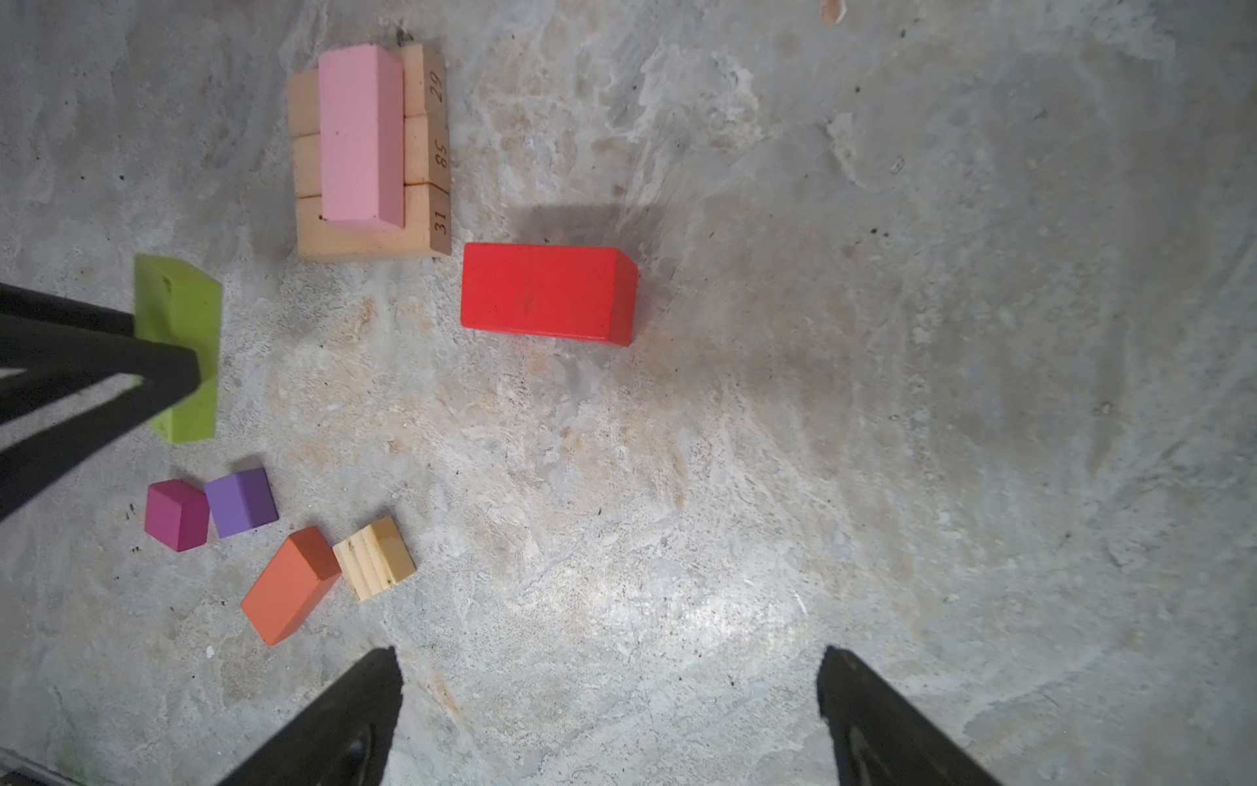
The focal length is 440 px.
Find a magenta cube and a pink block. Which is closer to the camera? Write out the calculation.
Magenta cube: at (175, 513), depth: about 25.6 cm
Pink block: at (359, 136), depth: about 17.5 cm
Depths: 17.5 < 25.6
Answer: pink block
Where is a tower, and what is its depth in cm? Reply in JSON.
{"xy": [367, 247], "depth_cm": 19.7}
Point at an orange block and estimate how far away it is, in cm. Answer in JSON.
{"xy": [289, 585], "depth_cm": 23.4}
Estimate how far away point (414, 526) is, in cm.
22.3
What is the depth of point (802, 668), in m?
0.17
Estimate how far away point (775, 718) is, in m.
0.18
